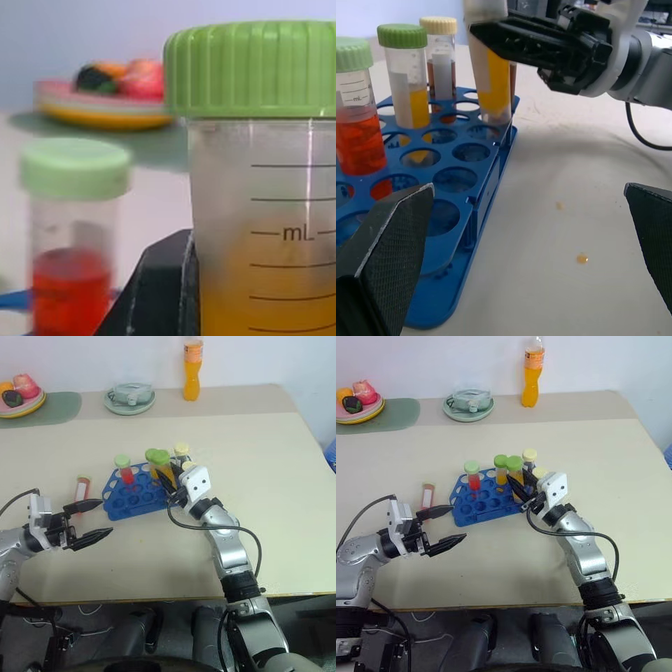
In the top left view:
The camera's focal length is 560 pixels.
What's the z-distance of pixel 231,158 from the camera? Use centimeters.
~7.9 cm.

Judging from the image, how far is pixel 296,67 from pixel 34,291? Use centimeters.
~14.2 cm.

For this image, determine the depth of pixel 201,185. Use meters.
~0.084 m.

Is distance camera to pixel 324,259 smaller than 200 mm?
Yes.

